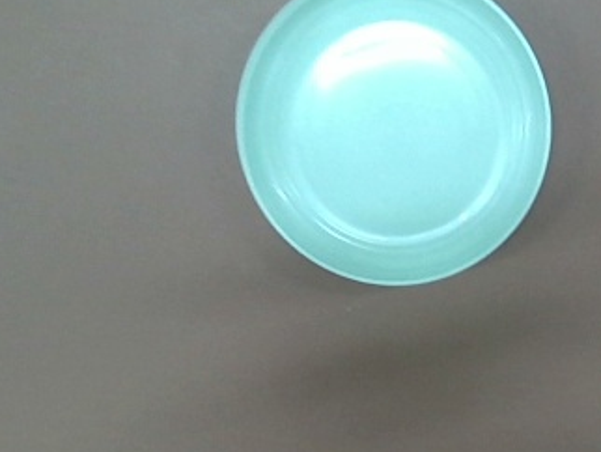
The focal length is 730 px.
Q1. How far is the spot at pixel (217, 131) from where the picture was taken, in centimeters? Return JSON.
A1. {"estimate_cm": 50.0}

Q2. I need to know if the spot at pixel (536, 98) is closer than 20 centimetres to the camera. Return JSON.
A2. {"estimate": false}

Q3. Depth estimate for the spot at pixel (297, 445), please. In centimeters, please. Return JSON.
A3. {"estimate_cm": 53.4}

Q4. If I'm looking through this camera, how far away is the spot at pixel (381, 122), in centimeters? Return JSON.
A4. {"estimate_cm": 47.8}

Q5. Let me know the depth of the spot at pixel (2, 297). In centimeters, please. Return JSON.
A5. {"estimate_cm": 54.1}

